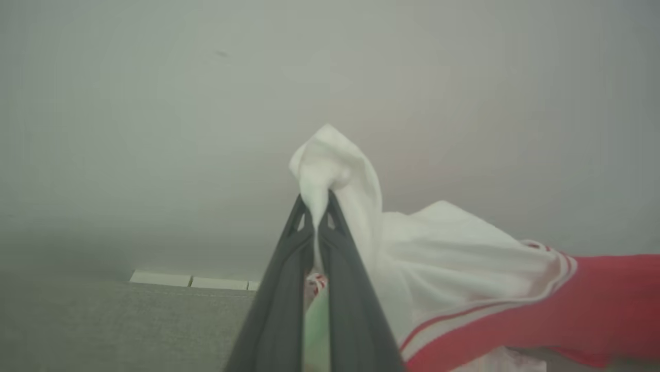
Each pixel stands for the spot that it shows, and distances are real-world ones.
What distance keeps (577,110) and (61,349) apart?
21.24 inches

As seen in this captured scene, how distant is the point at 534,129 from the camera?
0.991 ft

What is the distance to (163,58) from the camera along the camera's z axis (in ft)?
0.817

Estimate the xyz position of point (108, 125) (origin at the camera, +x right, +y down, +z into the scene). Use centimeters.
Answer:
(-25.4, -5.9, 28.3)

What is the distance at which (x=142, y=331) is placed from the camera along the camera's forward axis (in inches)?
7.07

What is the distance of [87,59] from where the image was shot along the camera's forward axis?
0.809 feet

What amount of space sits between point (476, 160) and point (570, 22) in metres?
0.170

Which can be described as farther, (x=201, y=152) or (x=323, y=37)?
(x=201, y=152)

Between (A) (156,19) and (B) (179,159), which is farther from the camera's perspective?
(B) (179,159)

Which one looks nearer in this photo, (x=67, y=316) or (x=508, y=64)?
(x=67, y=316)

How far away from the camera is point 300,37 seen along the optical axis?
0.801 ft

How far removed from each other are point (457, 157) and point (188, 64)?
0.324m

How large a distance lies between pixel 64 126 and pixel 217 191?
0.189 m

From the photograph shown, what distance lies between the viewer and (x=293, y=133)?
0.959 ft

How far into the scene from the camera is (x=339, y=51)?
0.825 ft

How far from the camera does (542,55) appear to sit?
262 millimetres

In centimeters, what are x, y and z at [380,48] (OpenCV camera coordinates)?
(5.2, -12.9, 25.2)
